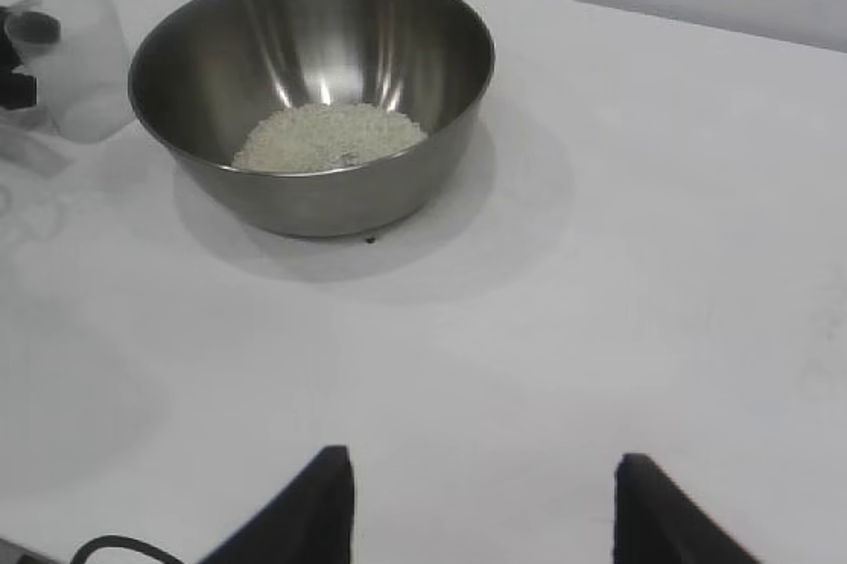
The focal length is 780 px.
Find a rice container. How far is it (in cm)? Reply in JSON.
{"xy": [310, 91], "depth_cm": 51.6}
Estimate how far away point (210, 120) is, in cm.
47.4
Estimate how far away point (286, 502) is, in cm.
10.1
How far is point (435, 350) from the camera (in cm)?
41.8
